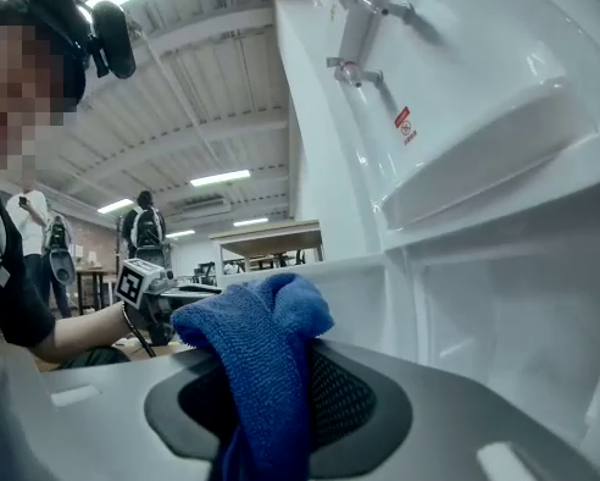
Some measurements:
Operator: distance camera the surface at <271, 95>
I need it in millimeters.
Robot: approximately 2391 mm
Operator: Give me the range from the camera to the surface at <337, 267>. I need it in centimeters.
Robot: approximately 27.4 cm
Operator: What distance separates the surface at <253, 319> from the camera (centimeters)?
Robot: approximately 8.7 cm
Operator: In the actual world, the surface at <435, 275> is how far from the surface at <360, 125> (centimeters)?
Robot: approximately 26.6 cm
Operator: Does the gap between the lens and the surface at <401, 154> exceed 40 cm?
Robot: nope
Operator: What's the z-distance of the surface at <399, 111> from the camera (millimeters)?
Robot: approximately 215 mm
